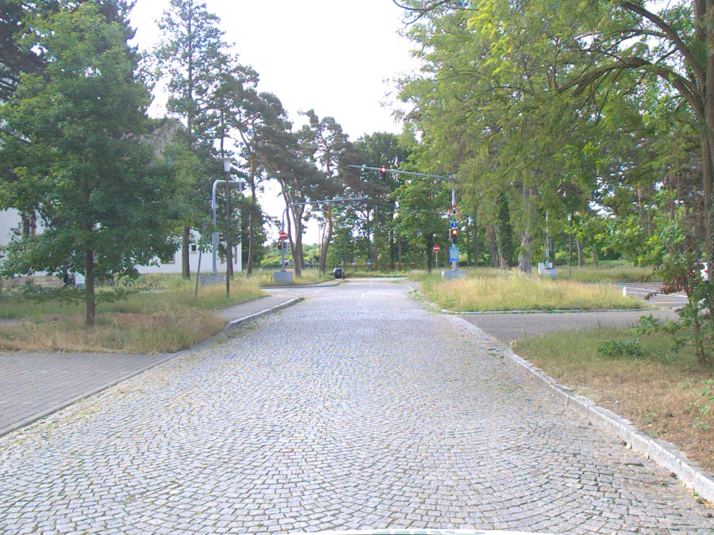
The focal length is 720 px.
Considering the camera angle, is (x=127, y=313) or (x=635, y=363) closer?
(x=635, y=363)

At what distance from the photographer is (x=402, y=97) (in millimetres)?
12100

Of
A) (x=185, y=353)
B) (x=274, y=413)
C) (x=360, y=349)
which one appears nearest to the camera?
(x=274, y=413)

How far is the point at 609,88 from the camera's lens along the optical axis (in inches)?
413

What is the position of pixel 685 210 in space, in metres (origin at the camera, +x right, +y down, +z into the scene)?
(4.01, -0.66, 8.63)

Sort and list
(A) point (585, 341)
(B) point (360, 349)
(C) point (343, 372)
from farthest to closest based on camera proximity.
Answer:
(B) point (360, 349)
(A) point (585, 341)
(C) point (343, 372)

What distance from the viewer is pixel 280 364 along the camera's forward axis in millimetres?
11642

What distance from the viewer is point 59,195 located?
15.6m

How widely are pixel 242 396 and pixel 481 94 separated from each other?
282 inches

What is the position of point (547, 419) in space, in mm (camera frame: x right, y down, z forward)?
(1953, 1486, 7305)

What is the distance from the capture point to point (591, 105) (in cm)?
1333

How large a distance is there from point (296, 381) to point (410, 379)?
1.55m

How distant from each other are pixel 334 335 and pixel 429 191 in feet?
184

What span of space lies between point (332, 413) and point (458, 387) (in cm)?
221

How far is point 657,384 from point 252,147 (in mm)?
54294

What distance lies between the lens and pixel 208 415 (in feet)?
25.2

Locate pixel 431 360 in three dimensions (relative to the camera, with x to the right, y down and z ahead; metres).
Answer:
(1.23, 1.46, 11.85)

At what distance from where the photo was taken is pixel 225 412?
7.96 meters

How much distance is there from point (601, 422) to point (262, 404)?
12.1ft

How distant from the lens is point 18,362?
12953 millimetres

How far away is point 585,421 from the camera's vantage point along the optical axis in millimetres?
7354

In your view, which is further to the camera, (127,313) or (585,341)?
(127,313)

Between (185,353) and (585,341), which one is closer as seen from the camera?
(585,341)
